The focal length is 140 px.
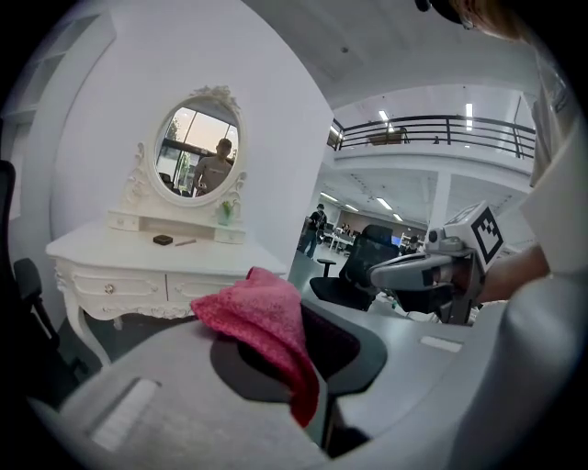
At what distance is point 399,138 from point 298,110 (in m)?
2.888

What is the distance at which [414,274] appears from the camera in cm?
12.1

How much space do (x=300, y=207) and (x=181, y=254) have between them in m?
0.936

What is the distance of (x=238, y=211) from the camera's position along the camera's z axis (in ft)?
2.808

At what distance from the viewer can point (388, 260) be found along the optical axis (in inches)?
46.68

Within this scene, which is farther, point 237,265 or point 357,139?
point 357,139

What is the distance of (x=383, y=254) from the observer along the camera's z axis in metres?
1.247

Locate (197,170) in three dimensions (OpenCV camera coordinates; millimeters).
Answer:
(-556, -357, 666)

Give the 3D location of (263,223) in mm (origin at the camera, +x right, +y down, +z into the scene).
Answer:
(-224, -62, 1014)

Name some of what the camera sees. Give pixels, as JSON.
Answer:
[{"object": "pink cloth", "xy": [261, 313]}]

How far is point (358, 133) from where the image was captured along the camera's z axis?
9.988ft

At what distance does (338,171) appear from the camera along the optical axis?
3.493m

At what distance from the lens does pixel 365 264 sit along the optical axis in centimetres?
136.2

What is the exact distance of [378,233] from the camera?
1379 millimetres

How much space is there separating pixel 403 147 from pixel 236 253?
3165mm

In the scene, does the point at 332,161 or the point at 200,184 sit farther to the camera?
the point at 332,161

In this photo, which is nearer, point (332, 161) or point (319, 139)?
point (319, 139)

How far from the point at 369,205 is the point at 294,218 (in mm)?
5181
